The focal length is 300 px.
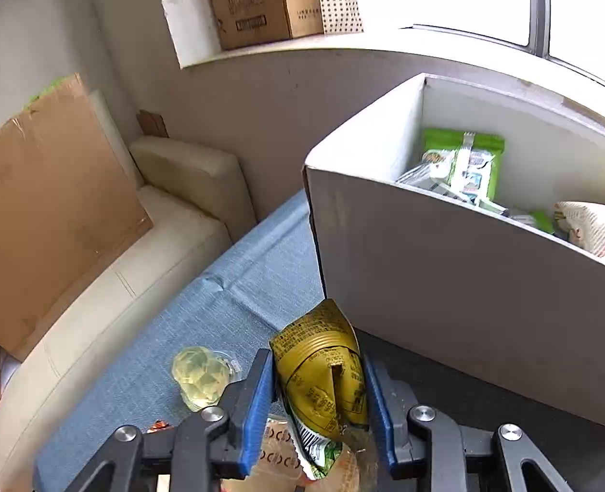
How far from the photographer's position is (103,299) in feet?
1.982

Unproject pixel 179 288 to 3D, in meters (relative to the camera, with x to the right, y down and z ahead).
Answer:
(-0.310, 0.099, 0.693)

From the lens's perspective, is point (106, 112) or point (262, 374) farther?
point (106, 112)

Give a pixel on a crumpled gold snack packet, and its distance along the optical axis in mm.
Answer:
(320, 373), 98 mm

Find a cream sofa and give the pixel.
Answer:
(137, 257)

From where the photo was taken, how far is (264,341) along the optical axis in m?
0.199

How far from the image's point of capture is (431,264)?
0.385 ft

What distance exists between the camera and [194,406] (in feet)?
0.539

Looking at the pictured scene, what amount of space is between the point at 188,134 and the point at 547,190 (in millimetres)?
873

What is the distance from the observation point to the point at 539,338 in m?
0.100

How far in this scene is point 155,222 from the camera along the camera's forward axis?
2.557ft

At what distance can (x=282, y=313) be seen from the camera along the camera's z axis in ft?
0.702

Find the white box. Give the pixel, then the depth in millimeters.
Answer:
(488,305), 110 millimeters

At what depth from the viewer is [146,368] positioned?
196 mm

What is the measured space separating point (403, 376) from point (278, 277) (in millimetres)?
125

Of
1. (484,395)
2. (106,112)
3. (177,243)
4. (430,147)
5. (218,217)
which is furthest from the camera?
(106,112)

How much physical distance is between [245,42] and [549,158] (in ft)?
2.281

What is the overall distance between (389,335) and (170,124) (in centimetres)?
95.1

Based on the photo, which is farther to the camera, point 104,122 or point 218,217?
point 104,122

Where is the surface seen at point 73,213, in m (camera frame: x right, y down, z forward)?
(-0.559, -0.098, 0.563)
